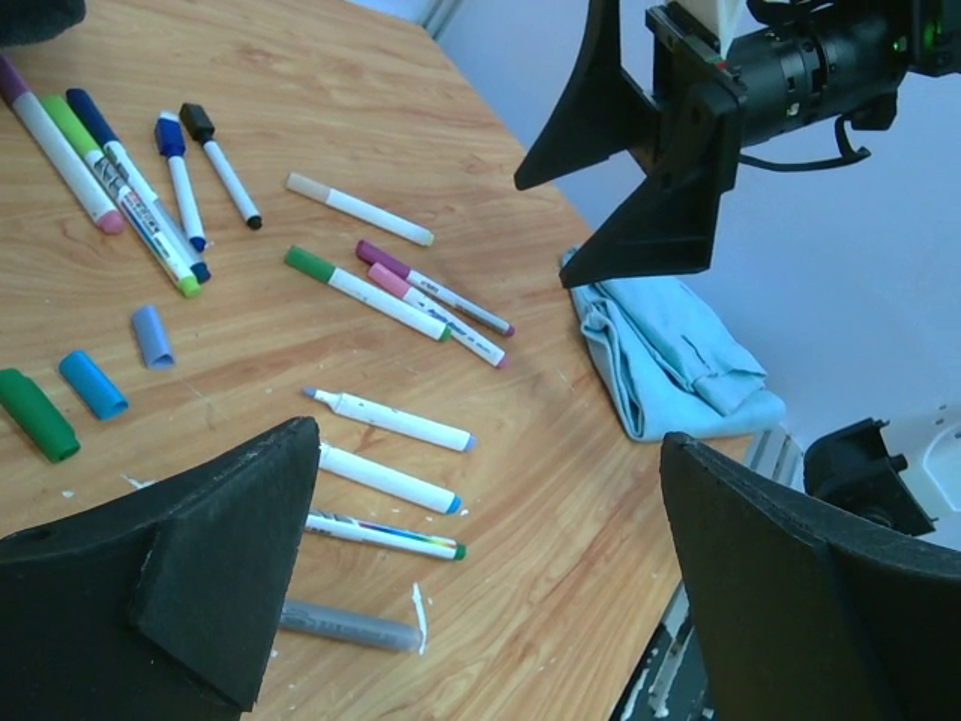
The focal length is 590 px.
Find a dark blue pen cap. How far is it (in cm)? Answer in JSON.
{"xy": [92, 383], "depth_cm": 24.7}
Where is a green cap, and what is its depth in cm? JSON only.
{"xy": [298, 259], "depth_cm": 37.4}
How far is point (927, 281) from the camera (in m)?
0.642
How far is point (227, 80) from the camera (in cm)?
45.6
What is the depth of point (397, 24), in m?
0.767
